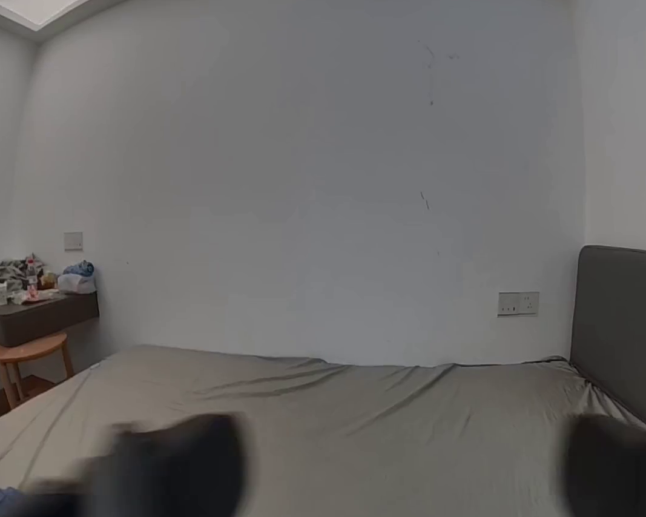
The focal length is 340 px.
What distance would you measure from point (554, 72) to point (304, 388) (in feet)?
5.247

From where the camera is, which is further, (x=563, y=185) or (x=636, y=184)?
(x=563, y=185)

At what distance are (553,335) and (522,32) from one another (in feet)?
4.358

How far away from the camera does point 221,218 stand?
142.0cm

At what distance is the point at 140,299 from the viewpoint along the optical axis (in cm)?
154.2

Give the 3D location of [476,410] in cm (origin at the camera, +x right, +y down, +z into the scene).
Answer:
(44.9, 47.0, 90.4)

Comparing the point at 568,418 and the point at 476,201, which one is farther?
the point at 476,201

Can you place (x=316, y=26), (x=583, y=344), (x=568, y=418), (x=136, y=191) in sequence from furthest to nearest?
1. (x=136, y=191)
2. (x=316, y=26)
3. (x=583, y=344)
4. (x=568, y=418)

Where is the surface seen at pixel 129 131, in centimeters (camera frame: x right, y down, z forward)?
(-97.6, -60.6, 148.4)

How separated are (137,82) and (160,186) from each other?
1.888 feet

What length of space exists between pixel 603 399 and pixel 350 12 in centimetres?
178.9

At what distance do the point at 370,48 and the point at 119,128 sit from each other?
4.119ft

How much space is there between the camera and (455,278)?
1.252 metres

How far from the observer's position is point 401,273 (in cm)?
129.4

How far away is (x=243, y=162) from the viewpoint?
1383 millimetres

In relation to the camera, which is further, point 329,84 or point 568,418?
point 329,84

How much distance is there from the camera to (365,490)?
632 millimetres

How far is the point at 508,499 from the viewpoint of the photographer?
1.718 ft

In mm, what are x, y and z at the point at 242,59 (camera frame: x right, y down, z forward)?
(-392, -860, 1347)

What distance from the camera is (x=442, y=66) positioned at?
1182 mm

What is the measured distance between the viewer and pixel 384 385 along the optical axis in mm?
1143

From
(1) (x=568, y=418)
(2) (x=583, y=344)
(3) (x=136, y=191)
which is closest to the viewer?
(1) (x=568, y=418)

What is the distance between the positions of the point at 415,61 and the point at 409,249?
76.7cm
